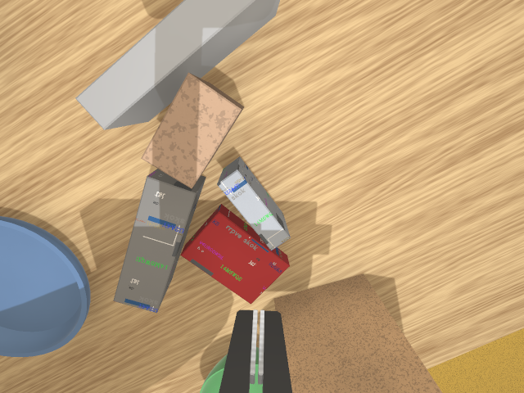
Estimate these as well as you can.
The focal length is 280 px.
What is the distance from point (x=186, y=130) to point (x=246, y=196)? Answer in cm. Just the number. 6.1
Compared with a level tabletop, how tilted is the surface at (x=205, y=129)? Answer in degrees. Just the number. 0
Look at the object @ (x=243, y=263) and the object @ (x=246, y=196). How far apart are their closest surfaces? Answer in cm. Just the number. 1.1
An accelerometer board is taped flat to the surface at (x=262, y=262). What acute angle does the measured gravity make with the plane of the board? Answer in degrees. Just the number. 90
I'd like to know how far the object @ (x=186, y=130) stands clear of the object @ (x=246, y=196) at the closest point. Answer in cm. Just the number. 1.1
